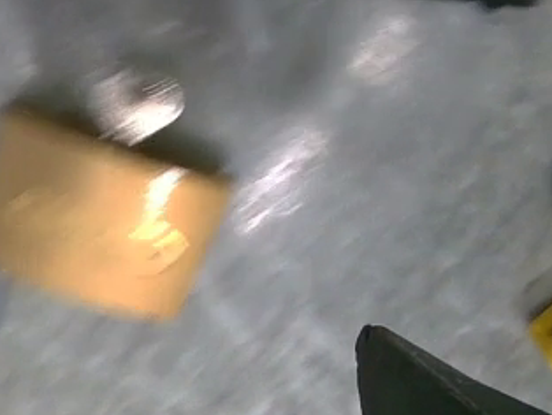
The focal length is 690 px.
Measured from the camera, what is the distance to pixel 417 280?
23.2cm

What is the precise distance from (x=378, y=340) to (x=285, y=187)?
0.269 feet

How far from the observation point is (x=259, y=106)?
198 millimetres

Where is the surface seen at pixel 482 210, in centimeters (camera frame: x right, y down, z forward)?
(6.3, 0.1, 22.2)

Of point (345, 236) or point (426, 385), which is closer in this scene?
point (426, 385)

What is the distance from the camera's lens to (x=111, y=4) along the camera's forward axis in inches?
7.08

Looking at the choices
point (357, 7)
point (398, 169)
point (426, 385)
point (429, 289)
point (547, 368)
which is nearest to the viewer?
point (426, 385)

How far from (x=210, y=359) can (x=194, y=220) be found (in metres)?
0.066

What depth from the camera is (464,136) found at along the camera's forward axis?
21.0cm

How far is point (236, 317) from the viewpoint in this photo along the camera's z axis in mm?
232

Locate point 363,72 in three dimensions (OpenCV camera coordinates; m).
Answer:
(0.023, -0.037, 0.197)

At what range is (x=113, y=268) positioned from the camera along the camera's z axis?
0.194m

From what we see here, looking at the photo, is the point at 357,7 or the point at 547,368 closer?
the point at 357,7

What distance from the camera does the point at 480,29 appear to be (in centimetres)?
19.5

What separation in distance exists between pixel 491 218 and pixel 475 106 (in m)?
0.039

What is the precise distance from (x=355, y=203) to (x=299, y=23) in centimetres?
5.8

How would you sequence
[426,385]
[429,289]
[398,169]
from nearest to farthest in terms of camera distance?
[426,385], [398,169], [429,289]

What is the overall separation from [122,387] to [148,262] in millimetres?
69

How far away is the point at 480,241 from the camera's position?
228 mm

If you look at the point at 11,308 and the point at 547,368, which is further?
the point at 547,368

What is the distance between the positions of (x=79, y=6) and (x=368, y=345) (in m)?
0.113

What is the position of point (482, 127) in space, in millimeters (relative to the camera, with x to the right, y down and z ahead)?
(59, -23, 209)

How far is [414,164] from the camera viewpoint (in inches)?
8.35
